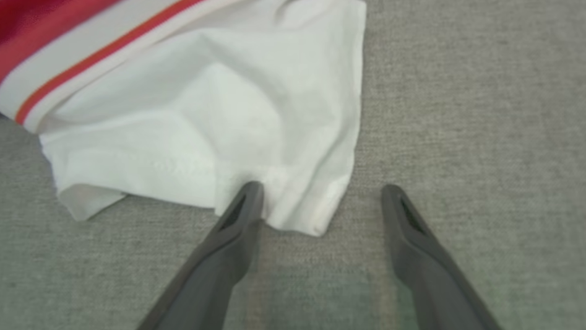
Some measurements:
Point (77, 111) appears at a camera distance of 0.114 m.
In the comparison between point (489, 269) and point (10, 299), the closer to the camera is point (489, 269).
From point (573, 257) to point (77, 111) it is 0.169 m.
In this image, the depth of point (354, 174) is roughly 0.098 m.
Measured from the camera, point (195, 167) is 0.108 m away.
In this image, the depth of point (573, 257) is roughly 0.078 m.
